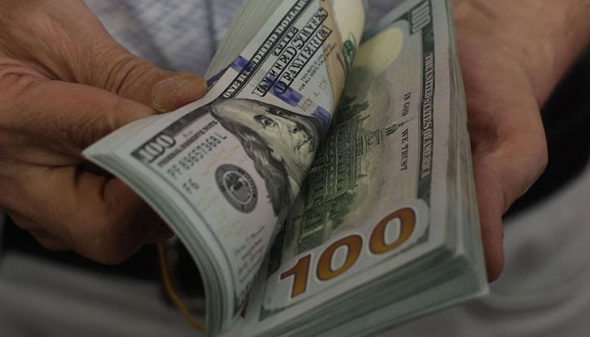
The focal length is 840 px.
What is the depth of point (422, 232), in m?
0.250
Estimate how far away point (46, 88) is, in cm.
28.9
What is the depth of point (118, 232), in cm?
29.7
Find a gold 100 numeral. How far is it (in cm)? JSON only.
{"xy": [351, 251], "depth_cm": 26.6}
